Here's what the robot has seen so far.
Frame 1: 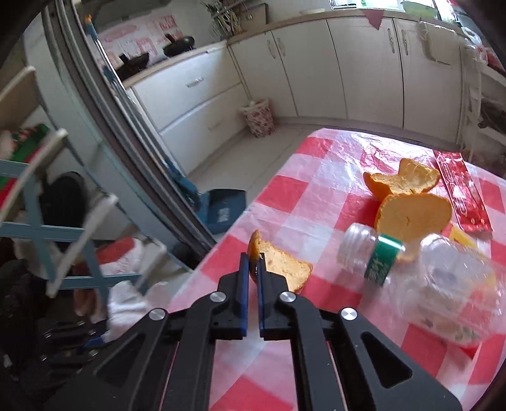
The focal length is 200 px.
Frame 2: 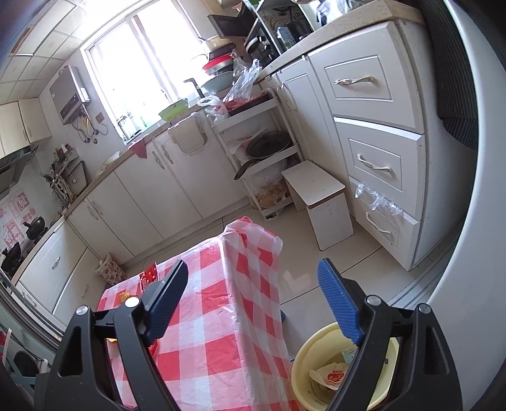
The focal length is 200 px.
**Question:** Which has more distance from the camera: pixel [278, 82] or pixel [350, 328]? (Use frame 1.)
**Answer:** Pixel [278, 82]

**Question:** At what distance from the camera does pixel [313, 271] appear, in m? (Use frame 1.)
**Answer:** 0.176 m

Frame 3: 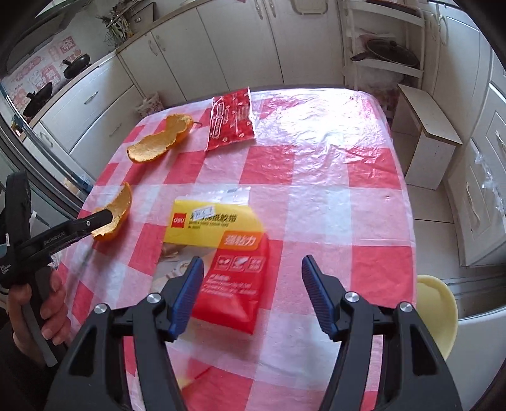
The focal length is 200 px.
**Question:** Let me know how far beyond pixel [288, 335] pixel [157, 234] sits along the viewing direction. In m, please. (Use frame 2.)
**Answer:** 0.784 m

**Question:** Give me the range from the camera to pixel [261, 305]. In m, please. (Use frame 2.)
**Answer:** 0.424 m

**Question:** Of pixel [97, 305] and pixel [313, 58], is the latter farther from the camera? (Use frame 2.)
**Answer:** No

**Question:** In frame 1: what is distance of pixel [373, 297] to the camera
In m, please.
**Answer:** 0.137 m

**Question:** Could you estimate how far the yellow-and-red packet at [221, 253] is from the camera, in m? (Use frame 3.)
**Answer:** 0.146 m

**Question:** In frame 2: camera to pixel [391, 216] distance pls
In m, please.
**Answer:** 0.456 m

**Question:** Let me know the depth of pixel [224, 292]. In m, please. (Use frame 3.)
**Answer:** 0.127 m

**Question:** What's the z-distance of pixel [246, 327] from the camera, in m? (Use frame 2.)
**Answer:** 0.267 m

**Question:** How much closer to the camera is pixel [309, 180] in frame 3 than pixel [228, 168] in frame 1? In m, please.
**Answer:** 1.025 m

